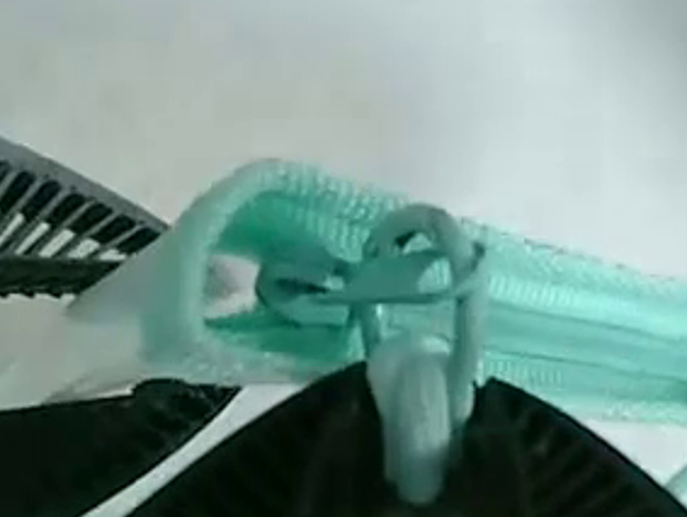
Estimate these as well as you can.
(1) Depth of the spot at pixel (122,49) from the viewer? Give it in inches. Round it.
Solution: About 14 inches.
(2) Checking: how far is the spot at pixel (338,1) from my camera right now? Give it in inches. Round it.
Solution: About 15 inches.
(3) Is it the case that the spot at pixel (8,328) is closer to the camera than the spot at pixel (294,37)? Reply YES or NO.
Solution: YES.
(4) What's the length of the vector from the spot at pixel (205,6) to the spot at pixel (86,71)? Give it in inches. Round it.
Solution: About 2 inches.
